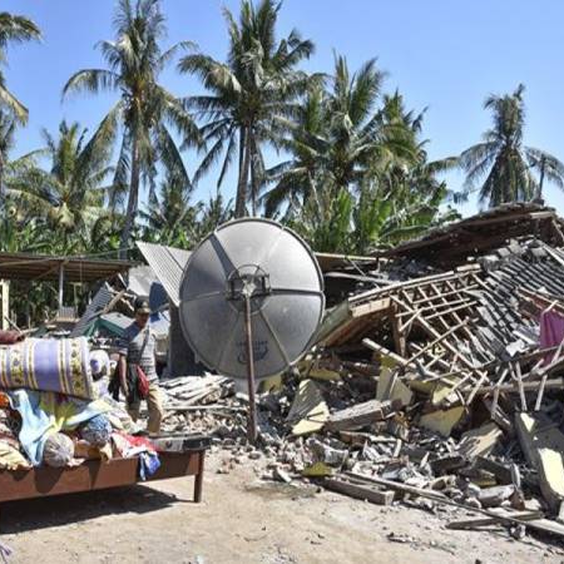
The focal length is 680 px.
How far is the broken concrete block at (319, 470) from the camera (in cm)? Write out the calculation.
Endpoints: (302, 471), (333, 471)
Actual size ~ 33.0 cm
Size in pixels = 333 - 302 = 31 px
Depth = focal length * actual size / size in pixels = 680 * 33.0 / 31 = 723.9 cm
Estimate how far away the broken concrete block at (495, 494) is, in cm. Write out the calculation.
Endpoints: (477, 498), (513, 491)
Actual size ~ 34.6 cm
Size in pixels = sqrt((513 - 477)**2 + (498 - 491)**2) = 37 px
Depth = focal length * actual size / size in pixels = 680 * 34.6 / 37 = 635.9 cm
